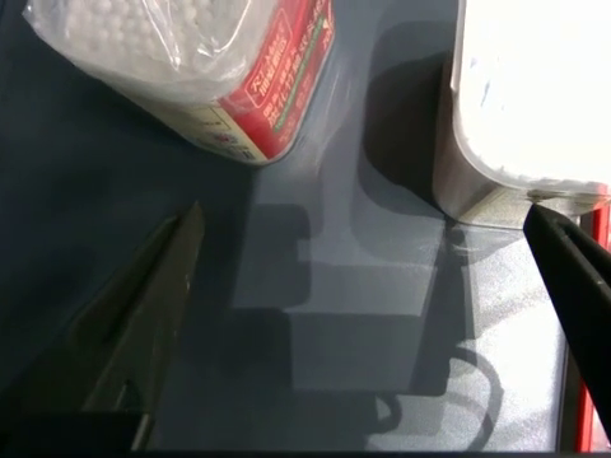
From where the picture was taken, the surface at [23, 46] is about 0.225 metres away.
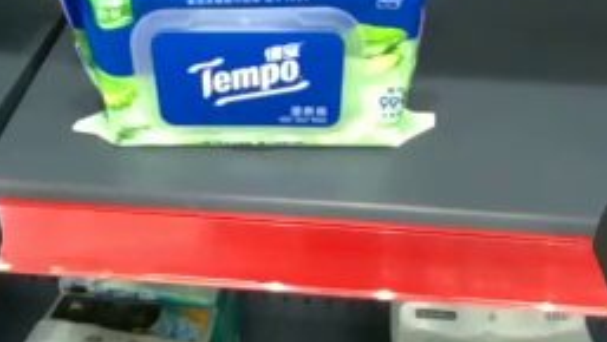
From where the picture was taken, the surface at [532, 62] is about 0.519 metres away.
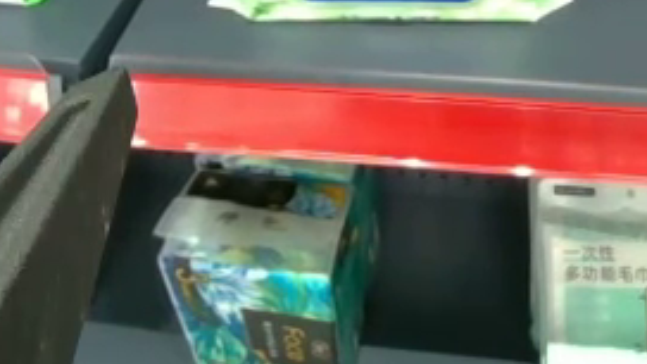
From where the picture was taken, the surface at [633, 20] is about 0.412 metres away.
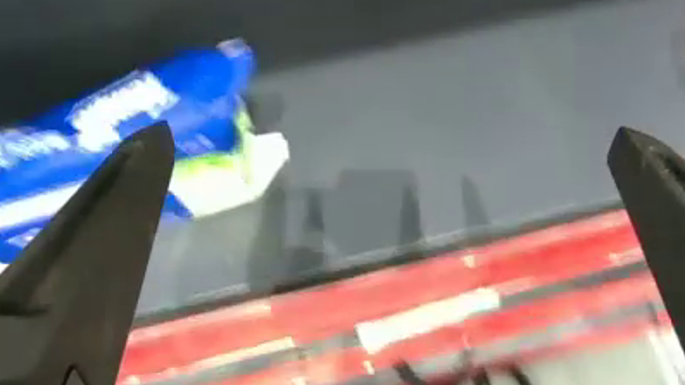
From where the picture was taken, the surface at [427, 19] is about 0.372 metres away.
